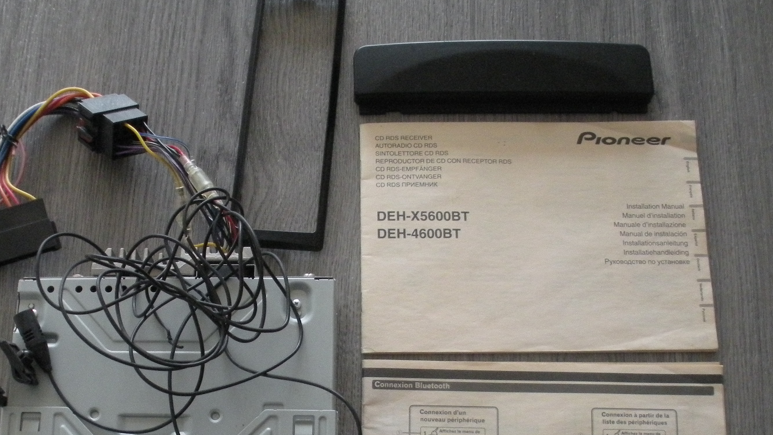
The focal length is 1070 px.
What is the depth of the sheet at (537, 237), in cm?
65.6
